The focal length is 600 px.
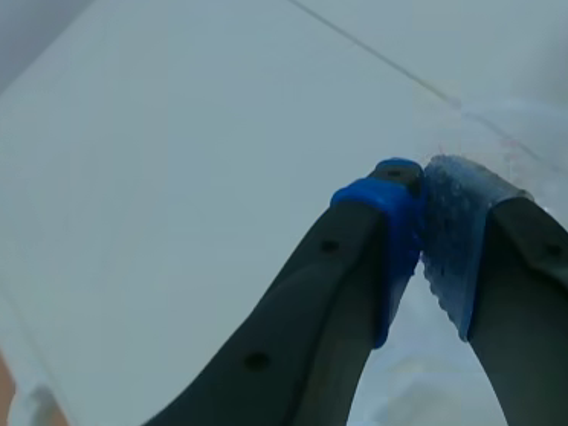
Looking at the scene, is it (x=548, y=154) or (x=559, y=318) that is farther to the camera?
(x=548, y=154)

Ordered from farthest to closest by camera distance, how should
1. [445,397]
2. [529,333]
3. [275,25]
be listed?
[275,25] → [445,397] → [529,333]

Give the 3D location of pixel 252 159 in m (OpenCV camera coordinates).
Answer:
(-0.017, -0.031, 0.348)

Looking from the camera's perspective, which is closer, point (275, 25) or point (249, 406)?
point (249, 406)

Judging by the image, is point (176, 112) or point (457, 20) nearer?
point (457, 20)

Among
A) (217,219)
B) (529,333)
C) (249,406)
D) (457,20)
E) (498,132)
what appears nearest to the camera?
(249,406)

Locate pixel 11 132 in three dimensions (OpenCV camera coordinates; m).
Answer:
(-0.198, -0.060, 0.466)

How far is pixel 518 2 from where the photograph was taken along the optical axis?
301 millimetres

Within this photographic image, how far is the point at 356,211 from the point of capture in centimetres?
10.4

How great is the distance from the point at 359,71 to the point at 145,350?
19.0cm

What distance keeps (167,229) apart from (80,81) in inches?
6.26

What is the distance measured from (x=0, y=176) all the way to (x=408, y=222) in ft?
1.321

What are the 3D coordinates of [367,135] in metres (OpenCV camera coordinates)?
(0.045, -0.042, 0.317)

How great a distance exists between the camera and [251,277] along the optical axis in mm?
321

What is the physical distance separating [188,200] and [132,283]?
5.5 centimetres

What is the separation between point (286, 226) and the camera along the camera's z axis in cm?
32.2

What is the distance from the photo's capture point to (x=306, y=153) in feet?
1.090

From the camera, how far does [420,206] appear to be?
0.400 feet

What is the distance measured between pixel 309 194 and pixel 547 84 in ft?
0.440

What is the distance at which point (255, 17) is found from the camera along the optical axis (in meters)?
0.390

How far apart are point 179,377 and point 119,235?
100 millimetres

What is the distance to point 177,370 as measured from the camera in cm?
32.2

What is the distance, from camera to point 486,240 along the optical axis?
0.332 ft
